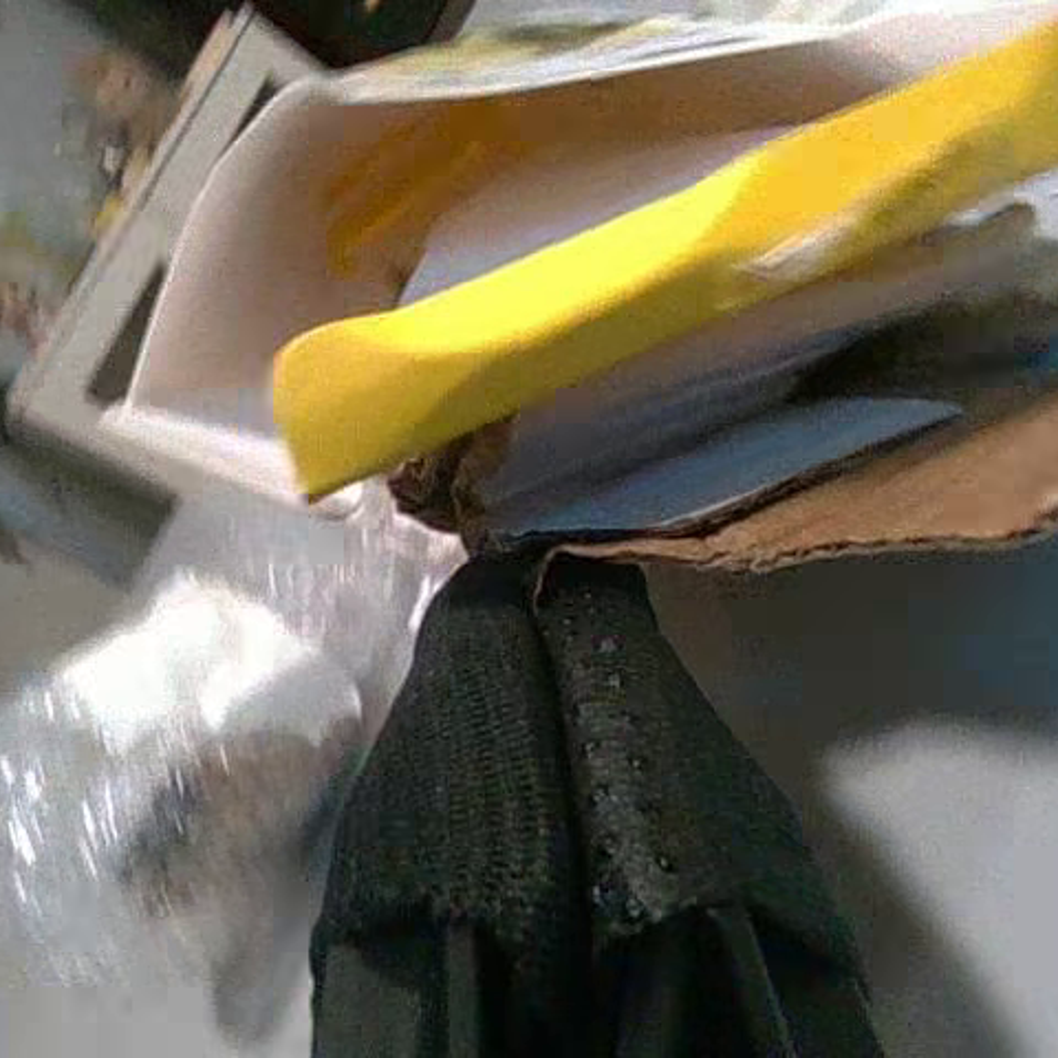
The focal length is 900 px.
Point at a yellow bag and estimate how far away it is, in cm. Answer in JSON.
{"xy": [668, 263], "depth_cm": 7.6}
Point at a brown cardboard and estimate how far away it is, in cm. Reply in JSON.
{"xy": [893, 474], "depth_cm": 9.1}
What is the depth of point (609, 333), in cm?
7.8
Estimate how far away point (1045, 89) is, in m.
0.072
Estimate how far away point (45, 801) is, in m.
0.180
